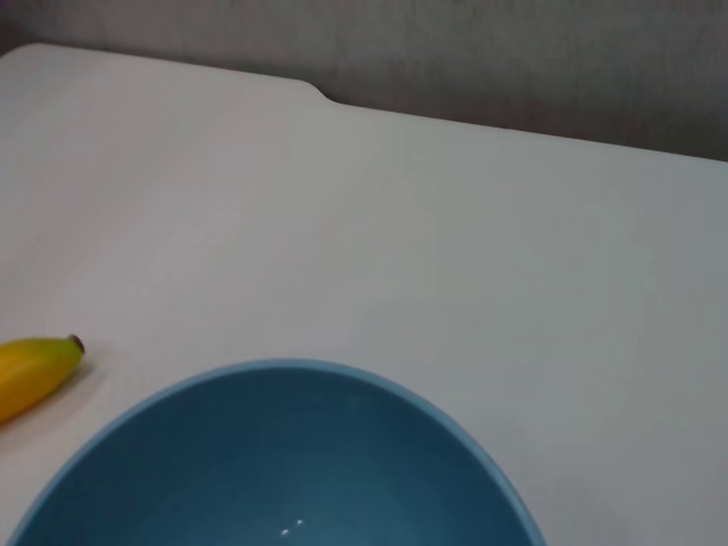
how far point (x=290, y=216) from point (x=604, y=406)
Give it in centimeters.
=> Roughly 22.5 centimeters in a straight line.
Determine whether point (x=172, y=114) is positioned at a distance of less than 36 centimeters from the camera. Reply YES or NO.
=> NO
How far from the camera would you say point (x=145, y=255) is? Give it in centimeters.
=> Close to 43.5 centimeters.
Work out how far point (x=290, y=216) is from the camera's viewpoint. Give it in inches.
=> I'd say 17.4 inches.
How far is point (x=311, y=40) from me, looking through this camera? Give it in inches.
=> The camera is 21.4 inches from point (x=311, y=40).
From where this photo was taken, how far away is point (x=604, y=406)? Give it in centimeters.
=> 31.9 centimeters, roughly.
